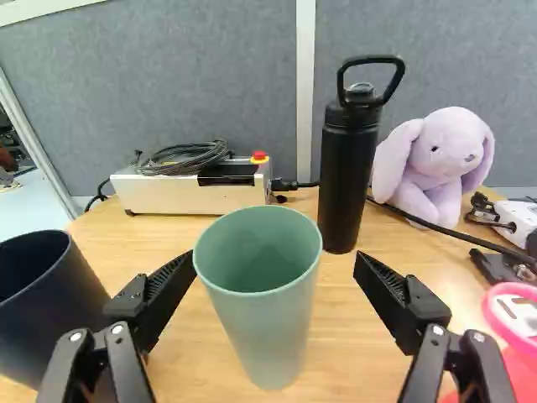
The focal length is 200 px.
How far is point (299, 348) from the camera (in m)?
0.157
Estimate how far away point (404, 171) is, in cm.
38.4
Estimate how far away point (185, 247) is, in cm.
36.5
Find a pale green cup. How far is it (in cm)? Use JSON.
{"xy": [267, 327], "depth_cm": 11.9}
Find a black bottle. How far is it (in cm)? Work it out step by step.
Location: (346, 167)
Edge pixels: (321, 142), (373, 157)
Span in pixels = sqrt((373 - 321)^2 + (157 - 142)^2) = 54 px
True span: about 6.7 cm
Depth = focal length * true span / span in pixels = 200 * 6.7 / 54 = 24.8 cm
